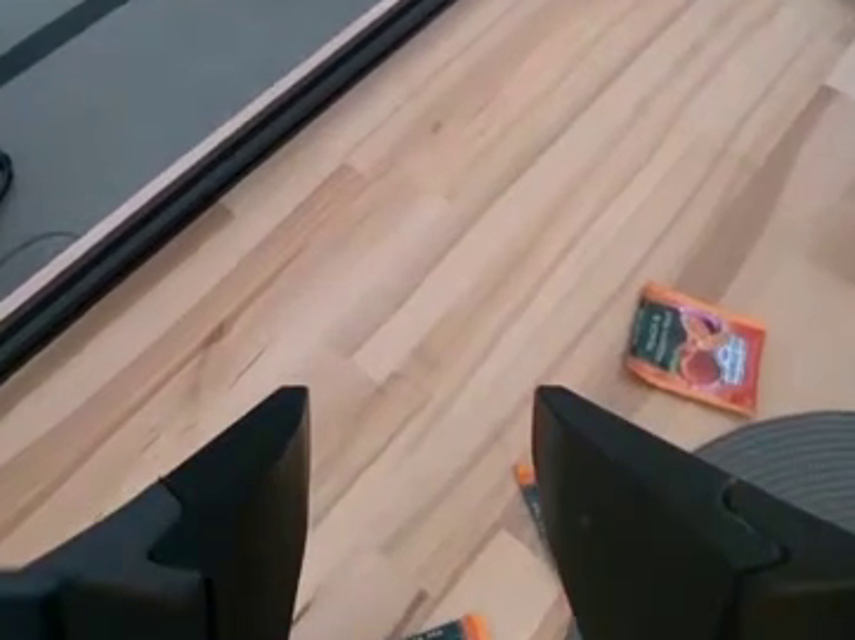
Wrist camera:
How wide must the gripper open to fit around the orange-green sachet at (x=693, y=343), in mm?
74 millimetres
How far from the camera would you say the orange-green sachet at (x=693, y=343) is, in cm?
45 centimetres
